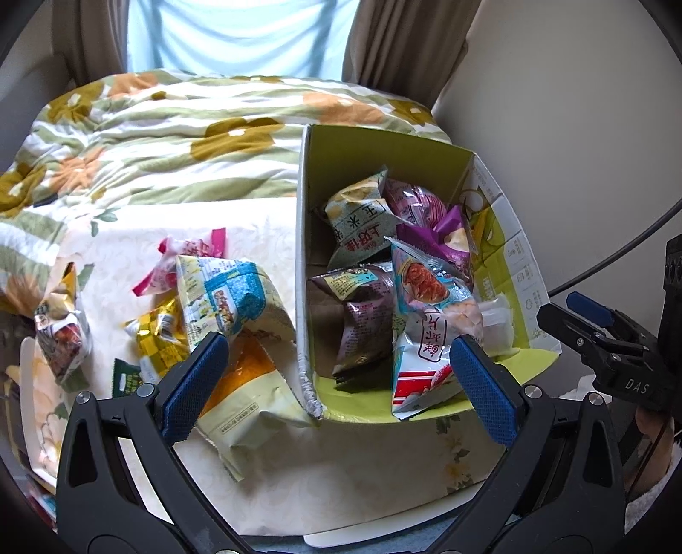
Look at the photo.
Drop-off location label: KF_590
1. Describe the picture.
A two-jawed gripper is held over a table with snack packets scattered on it and more in a green-lined box, beside a bed with a flowered quilt.
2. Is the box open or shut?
open
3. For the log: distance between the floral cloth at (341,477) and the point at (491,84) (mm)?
Approximately 1246 millimetres.
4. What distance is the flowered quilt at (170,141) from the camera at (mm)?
Approximately 640 millimetres.
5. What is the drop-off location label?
KF_590
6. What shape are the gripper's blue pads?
roughly rectangular with rounded ends
